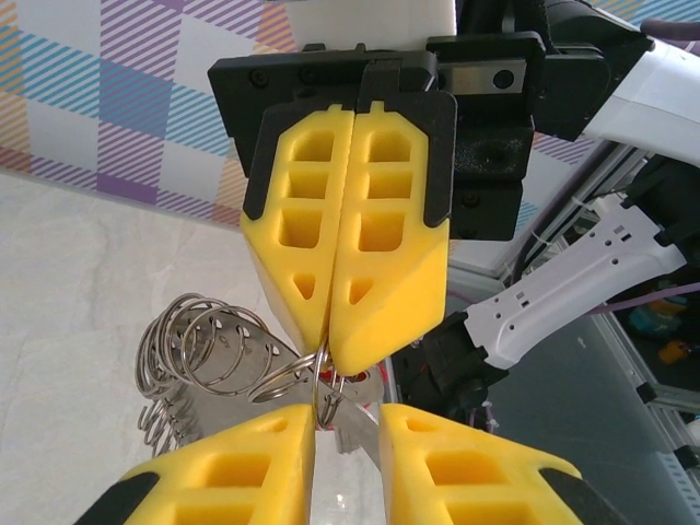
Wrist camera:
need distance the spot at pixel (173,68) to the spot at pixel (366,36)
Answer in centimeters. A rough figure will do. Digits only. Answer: 51
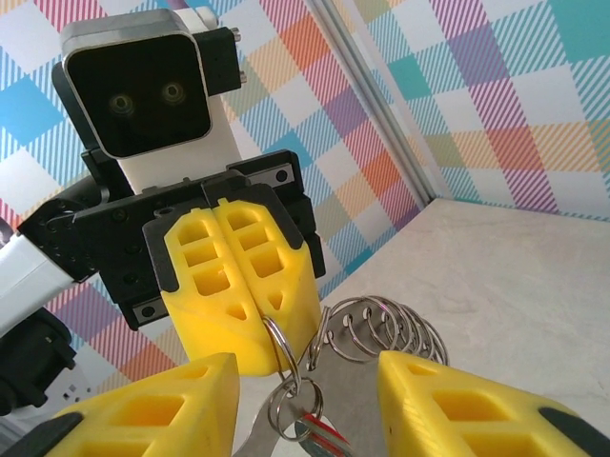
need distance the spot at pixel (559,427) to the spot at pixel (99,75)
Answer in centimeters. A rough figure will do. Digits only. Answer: 15
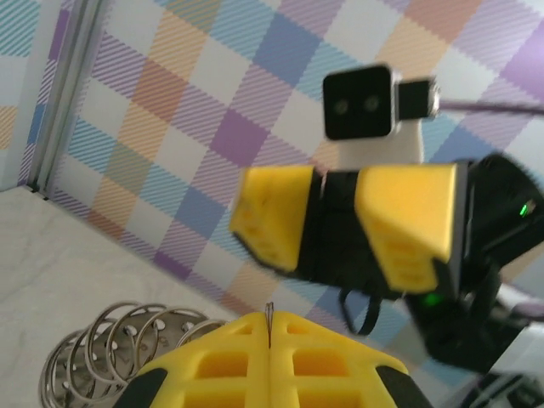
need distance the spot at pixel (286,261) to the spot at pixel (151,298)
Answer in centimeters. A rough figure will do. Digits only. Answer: 50
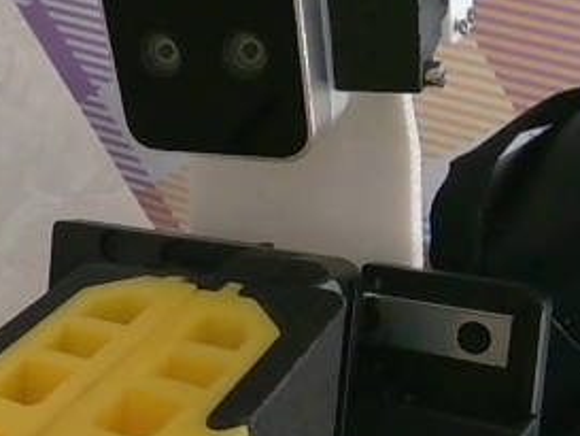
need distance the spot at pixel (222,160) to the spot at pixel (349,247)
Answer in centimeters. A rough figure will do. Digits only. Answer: 3
